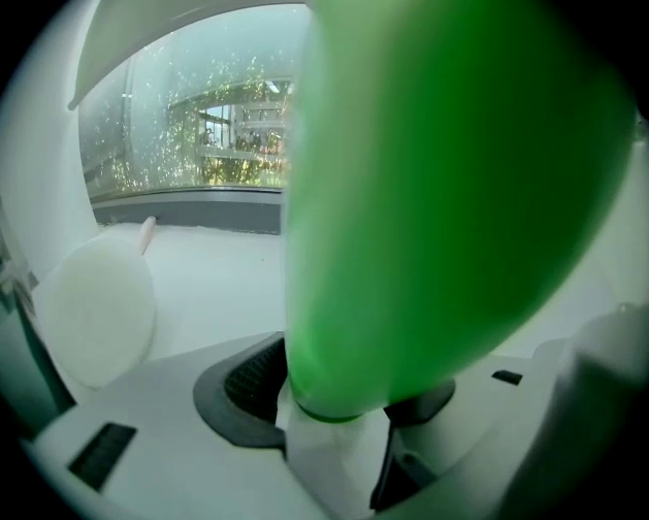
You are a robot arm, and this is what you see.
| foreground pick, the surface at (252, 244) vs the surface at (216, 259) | the surface at (216, 259) |
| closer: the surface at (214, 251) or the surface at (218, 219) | the surface at (214, 251) |
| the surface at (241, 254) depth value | 204 mm |
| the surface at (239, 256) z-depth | 200 mm |
